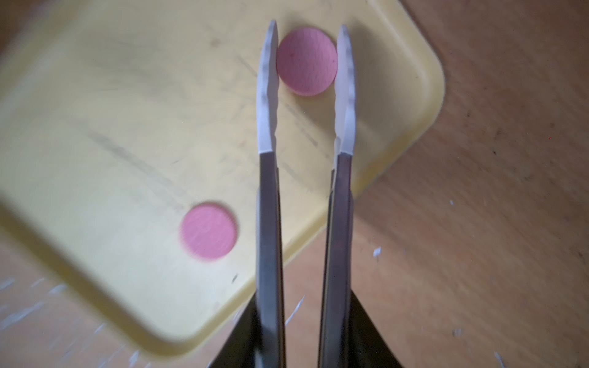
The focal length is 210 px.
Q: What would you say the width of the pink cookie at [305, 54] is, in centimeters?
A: I'd put it at 4.4 centimeters.
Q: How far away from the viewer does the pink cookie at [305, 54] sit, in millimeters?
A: About 144 millimeters from the camera.
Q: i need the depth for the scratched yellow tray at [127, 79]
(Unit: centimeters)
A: I'd estimate 14.8 centimeters.
